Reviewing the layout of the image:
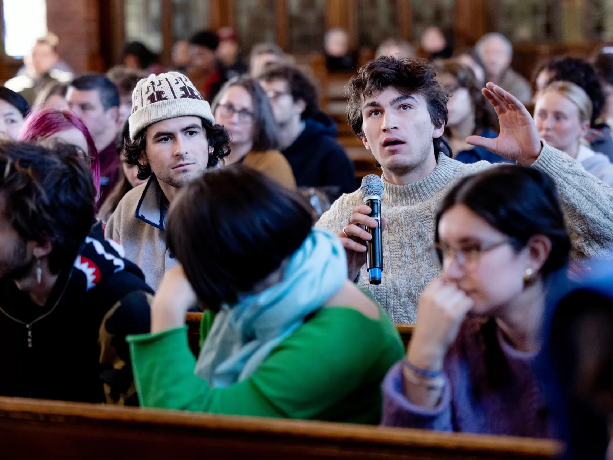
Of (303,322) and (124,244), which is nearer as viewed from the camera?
(303,322)

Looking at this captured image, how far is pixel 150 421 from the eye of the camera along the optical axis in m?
1.23

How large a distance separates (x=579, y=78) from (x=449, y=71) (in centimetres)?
67

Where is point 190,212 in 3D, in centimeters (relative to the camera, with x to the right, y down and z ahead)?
(-20, -3, 140)

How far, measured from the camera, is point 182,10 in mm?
11040

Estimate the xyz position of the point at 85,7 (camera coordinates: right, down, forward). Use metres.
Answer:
(-2.94, -2.95, 10.62)

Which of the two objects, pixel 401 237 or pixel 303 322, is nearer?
pixel 303 322

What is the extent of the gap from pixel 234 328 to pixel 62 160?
558 millimetres

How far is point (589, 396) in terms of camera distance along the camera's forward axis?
828 millimetres

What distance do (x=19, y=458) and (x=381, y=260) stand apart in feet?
3.05

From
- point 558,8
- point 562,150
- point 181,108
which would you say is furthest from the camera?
point 558,8

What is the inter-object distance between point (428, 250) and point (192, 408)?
40.0 inches

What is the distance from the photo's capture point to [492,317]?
1.44m

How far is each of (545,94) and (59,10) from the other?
8554 mm

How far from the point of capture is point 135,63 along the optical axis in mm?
8493

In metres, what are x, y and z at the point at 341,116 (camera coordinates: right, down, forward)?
(0.39, -1.30, 9.17)

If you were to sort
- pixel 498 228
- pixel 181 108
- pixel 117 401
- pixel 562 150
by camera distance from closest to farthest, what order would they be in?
pixel 498 228 → pixel 117 401 → pixel 181 108 → pixel 562 150

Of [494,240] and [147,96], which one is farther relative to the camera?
[147,96]

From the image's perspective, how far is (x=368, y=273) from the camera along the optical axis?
6.87 ft

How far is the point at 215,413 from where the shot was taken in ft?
4.38

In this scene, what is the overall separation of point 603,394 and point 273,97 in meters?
3.86

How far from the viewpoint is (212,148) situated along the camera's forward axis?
2659 millimetres

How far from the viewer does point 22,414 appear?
131cm
